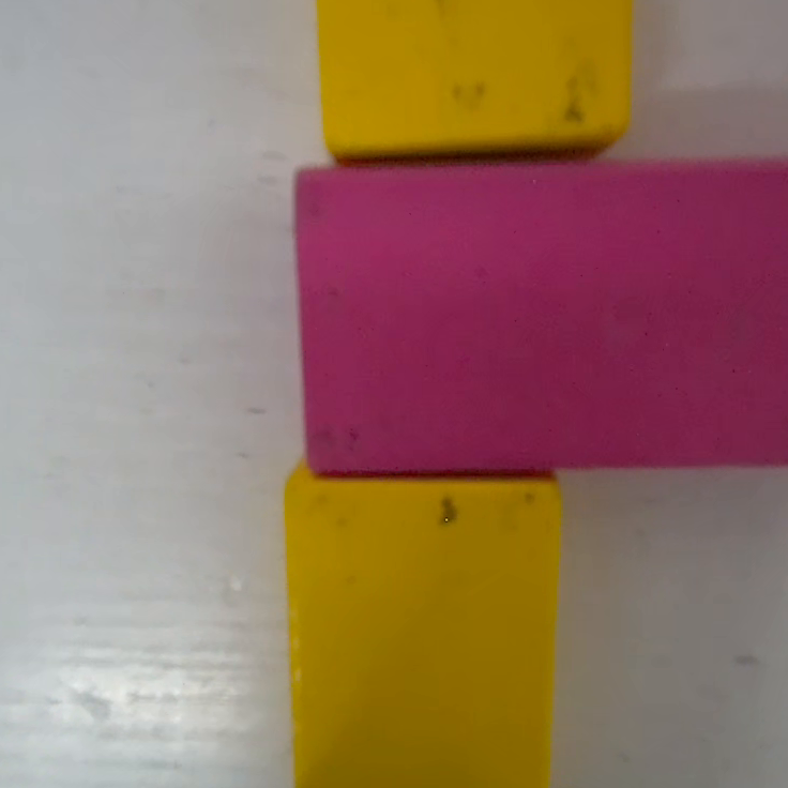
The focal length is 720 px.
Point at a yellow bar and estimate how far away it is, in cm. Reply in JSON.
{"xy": [422, 562], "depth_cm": 7.8}
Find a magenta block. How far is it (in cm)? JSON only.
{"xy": [544, 317], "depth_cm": 7.4}
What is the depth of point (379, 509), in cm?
7.7
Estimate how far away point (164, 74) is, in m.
0.082
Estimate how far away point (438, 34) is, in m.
0.069
